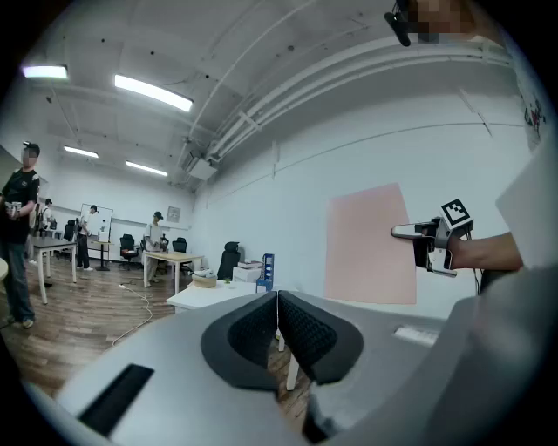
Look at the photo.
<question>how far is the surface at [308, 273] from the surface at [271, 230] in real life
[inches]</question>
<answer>Straight line: 27.7 inches.</answer>
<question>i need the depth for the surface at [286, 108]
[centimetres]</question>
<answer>It's roughly 132.4 centimetres from the lens.</answer>
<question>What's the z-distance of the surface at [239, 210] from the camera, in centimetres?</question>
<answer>About 229.6 centimetres from the camera.</answer>
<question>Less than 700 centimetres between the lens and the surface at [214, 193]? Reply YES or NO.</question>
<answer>YES</answer>
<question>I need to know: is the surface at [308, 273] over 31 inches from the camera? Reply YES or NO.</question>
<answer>YES</answer>
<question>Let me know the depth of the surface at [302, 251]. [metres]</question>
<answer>The camera is 1.326 metres from the surface at [302, 251].</answer>
